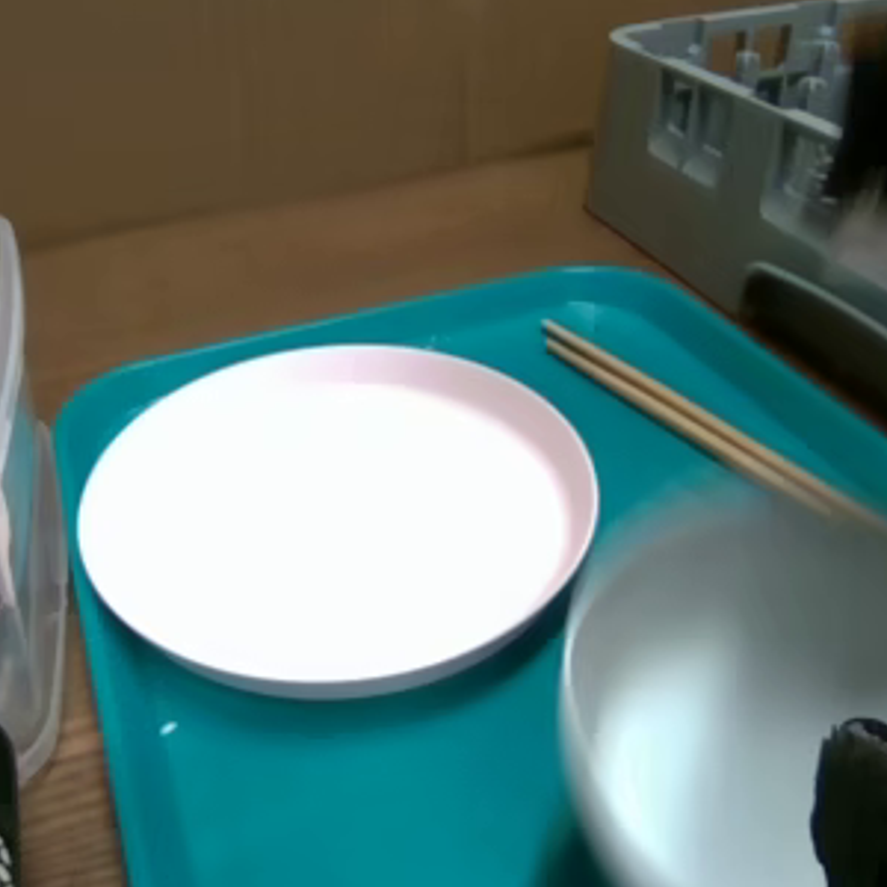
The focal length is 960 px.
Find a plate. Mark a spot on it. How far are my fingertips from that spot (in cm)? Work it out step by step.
Where the fingertips would meet: pixel (351, 757), depth ≈ 9.5 cm
Plate: pixel (335, 521), depth ≈ 36.0 cm
Forward = object depth − fingertip depth = 36.0 − 9.5 = 26.5 cm
Right of the fingertips ≈ -0.8 cm
Down from the fingertips ≈ 0.5 cm
Distance = √(forward² + right² + down²) = √(26.5² + (-0.8)² + 0.5²) = 26.5 cm
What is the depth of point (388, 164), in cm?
64.0
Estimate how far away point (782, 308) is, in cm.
45.3
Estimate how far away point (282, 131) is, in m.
0.603
